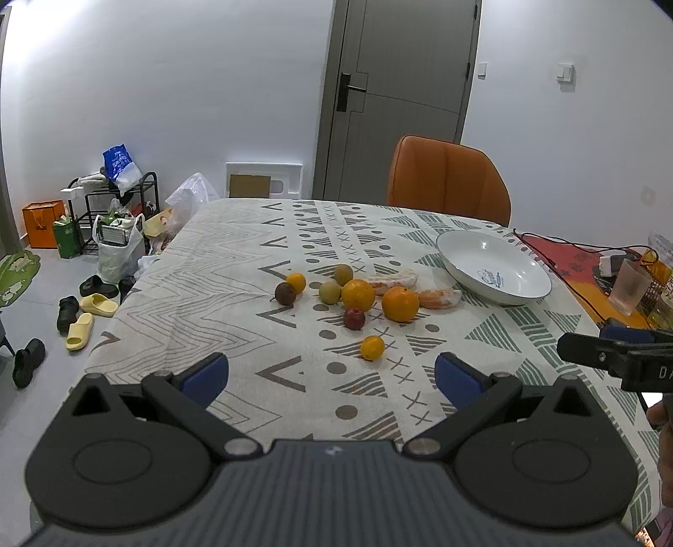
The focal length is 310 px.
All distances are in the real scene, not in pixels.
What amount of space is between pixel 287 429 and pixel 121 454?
0.195m

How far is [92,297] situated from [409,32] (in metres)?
2.307

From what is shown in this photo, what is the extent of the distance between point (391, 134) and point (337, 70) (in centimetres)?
51.0

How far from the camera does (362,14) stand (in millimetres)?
1294

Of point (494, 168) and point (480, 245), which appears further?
point (494, 168)

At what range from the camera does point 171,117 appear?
1.495 meters

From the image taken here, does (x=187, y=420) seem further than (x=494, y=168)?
No

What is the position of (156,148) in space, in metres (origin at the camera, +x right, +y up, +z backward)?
(-1.090, 0.816, -1.580)

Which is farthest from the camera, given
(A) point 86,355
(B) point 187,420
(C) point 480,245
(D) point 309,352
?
(A) point 86,355

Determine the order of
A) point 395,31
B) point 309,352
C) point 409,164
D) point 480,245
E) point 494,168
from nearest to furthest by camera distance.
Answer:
point 309,352 → point 480,245 → point 409,164 → point 494,168 → point 395,31

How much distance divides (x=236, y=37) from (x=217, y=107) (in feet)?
1.472

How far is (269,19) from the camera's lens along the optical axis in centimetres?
126.3

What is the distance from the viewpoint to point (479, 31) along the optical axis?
1.328m

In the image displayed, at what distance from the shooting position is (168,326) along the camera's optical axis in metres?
0.299

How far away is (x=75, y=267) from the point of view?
151.9 centimetres

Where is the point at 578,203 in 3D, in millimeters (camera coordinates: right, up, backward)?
(935, 293, -892)

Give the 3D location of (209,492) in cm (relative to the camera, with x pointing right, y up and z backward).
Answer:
(-2.2, -3.8, -4.3)

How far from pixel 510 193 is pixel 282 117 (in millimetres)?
1302

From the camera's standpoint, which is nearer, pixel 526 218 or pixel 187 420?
pixel 187 420

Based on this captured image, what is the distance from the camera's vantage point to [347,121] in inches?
65.28

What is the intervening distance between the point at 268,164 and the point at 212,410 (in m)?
1.717

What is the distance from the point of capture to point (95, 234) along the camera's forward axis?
54.70 inches

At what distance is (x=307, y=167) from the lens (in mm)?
1786
